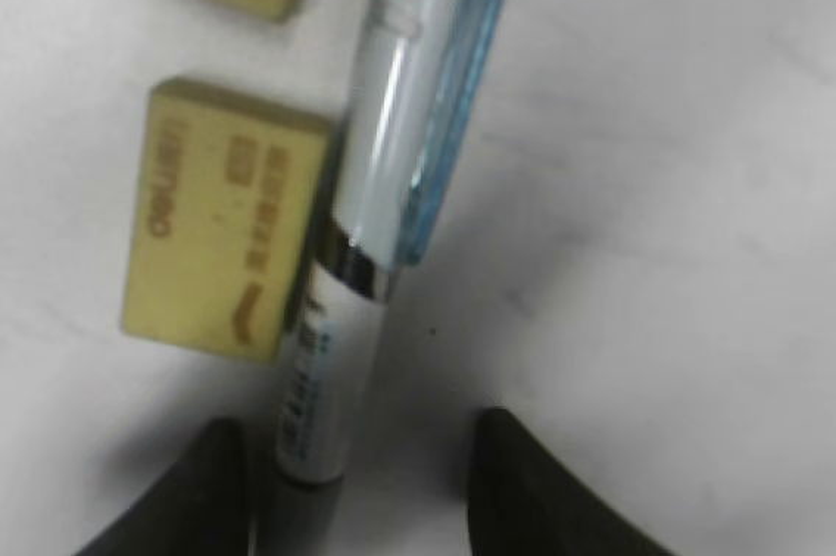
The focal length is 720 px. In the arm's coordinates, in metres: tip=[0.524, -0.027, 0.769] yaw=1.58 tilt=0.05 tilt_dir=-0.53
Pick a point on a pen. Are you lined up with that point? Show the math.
Pen: at (426, 43)
Spot straight below the gripper: (361, 468)
Error right in the picture ~ 0.008 m
Error up in the picture ~ 0.068 m
Picture right, in the arm's axes = (cos(yaw), sin(yaw)) = (cos(1.58), sin(1.58)) = (-0.009, 1.000)
Picture up, in the arm's axes = (-sin(yaw), cos(yaw)) = (-1.000, -0.009)
Move = error right * picture right + error up * picture up = 0.008 * (-0.009, 1.000) + 0.068 * (-1.000, -0.009) = (-0.068, 0.007) m
Goal = tip + move = (0.524, -0.027) + (-0.068, 0.007) = (0.456, -0.020) m
Length of the move = sqrt((-0.068)**2 + 0.007**2) = 0.068 m
Lined up (within 0.02 m)? 0.068 >= 0.02, so no
